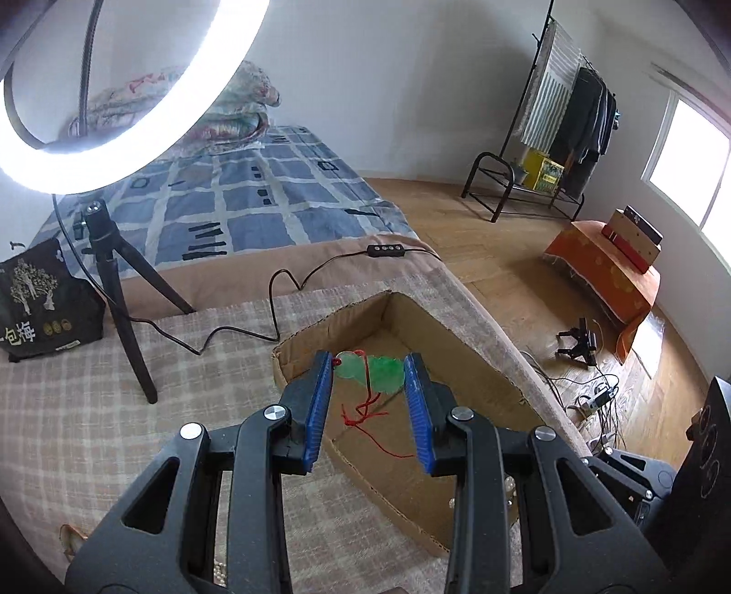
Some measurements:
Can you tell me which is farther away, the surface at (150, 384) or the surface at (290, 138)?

The surface at (290, 138) is the more distant one.

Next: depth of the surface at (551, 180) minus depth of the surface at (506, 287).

Roughly 577 mm.

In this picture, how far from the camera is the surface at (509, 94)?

Close to 1508 mm.

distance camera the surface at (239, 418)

Maybe 235 mm.

